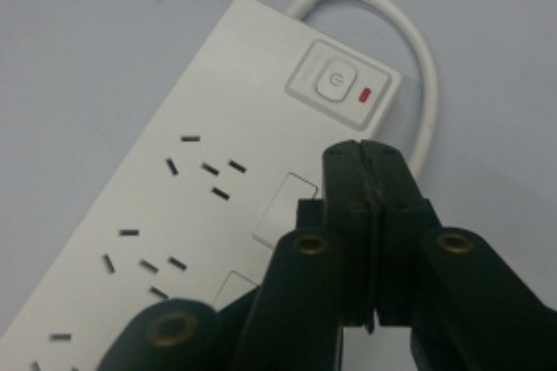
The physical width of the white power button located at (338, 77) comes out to 1.3 centimetres.
